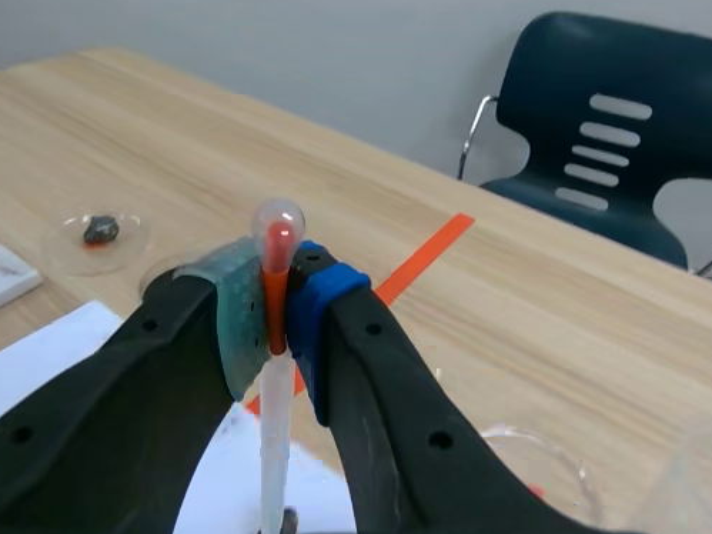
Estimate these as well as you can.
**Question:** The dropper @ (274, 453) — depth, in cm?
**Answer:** 13.6 cm.

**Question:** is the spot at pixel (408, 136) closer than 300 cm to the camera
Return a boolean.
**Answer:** True

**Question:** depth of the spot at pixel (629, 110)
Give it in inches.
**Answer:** 41.6 in.

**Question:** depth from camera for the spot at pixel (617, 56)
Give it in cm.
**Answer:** 101.7 cm.

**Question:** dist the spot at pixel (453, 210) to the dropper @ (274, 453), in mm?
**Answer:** 485 mm.

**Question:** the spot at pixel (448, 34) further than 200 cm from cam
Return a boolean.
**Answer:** False

